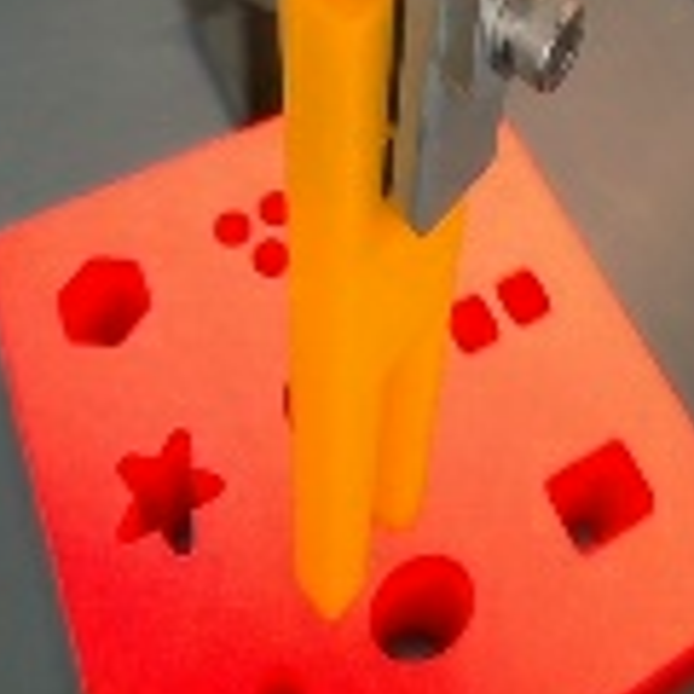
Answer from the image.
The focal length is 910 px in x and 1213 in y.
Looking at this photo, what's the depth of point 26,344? 34.5 centimeters
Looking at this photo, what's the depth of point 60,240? 36.8 centimeters
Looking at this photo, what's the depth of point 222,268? 36.6 centimeters
